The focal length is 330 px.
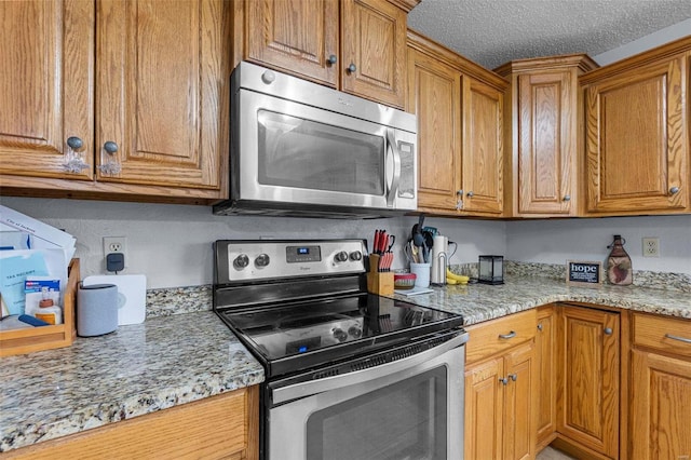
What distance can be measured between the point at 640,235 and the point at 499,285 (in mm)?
905

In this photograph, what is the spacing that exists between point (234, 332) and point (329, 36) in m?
1.15

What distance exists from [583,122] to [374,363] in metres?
2.02

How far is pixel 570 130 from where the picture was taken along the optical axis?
6.52ft

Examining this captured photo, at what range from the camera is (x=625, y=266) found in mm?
2006

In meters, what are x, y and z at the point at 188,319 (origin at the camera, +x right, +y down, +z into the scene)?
(-0.58, 0.33, 1.22)

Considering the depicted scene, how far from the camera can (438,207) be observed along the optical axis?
1.74 metres

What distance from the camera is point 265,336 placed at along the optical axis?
1034mm

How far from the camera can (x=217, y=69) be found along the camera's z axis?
112 centimetres

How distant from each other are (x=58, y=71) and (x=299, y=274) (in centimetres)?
105

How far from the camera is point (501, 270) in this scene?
208cm

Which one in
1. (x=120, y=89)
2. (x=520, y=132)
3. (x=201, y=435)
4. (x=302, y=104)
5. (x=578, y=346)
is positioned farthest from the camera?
(x=520, y=132)

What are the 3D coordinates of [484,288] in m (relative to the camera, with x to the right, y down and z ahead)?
(0.80, 0.34, 1.89)

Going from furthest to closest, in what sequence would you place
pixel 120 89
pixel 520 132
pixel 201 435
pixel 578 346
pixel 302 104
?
pixel 520 132 > pixel 578 346 > pixel 302 104 > pixel 120 89 > pixel 201 435

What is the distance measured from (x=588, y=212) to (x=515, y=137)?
63 cm

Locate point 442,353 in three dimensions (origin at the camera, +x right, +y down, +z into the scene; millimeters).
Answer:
(337, 431, 1153)

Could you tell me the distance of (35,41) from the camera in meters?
0.84

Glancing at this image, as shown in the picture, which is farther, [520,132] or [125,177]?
[520,132]

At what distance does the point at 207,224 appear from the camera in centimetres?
139

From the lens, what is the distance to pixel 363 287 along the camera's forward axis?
1.69m

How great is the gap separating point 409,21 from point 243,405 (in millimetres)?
1998

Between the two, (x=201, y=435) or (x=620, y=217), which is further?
(x=620, y=217)

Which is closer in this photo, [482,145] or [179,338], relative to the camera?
[179,338]
